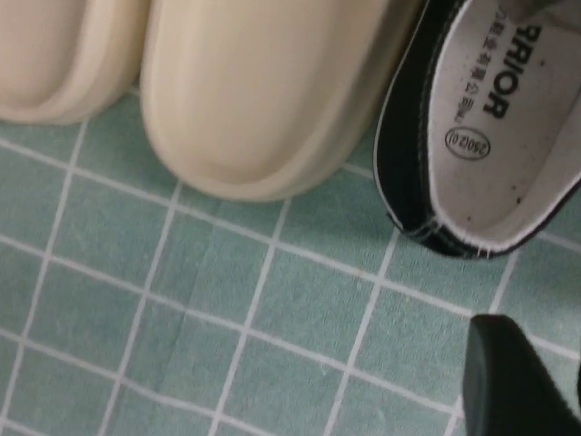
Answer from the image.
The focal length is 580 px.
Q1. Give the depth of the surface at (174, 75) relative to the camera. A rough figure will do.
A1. ~23 centimetres

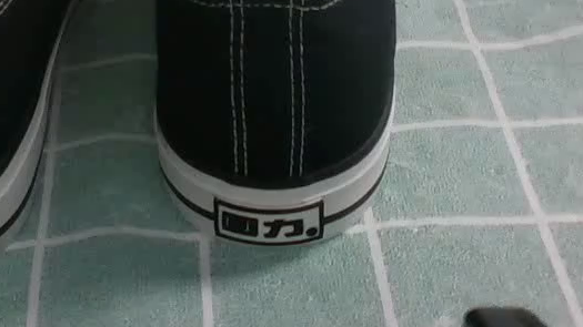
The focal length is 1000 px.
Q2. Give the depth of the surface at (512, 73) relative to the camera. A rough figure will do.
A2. ~34 centimetres

